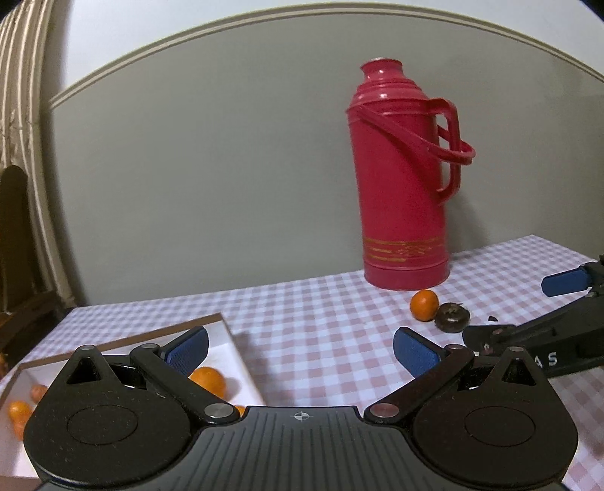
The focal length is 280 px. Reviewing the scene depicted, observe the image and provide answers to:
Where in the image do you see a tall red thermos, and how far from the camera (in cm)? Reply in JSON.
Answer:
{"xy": [401, 181], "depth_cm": 37.2}

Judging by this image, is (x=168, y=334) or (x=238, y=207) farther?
(x=238, y=207)

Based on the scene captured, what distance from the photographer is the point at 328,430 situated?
5.6 centimetres

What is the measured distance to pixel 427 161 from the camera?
1.157 ft

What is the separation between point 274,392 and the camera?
0.257 m

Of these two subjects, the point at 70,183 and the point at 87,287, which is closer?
the point at 70,183

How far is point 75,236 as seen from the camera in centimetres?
53.4

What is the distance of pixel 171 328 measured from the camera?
12.50 inches

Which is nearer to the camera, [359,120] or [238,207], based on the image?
[359,120]

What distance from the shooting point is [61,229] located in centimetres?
52.6

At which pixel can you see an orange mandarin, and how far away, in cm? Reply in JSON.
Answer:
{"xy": [424, 304], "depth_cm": 31.9}

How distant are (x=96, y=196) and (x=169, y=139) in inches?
8.96

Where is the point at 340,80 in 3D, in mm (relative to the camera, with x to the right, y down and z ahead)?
(73, -345, 459)

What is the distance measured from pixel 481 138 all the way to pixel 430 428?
25.41 inches

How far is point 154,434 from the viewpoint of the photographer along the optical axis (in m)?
0.047

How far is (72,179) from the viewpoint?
494 millimetres

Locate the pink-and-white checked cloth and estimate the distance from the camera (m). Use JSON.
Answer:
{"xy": [321, 325], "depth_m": 0.368}

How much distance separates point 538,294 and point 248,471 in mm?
450

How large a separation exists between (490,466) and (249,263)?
1.791ft

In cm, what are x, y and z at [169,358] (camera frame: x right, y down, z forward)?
(-5.3, 3.9, 9.9)
